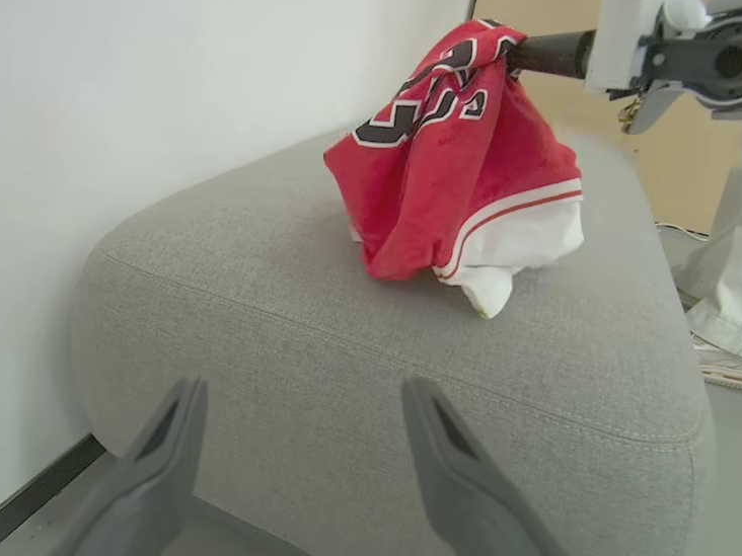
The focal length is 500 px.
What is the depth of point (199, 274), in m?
0.412
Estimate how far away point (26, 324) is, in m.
0.492
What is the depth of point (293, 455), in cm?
39.5
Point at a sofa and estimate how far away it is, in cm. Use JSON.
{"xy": [377, 378], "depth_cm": 35.5}
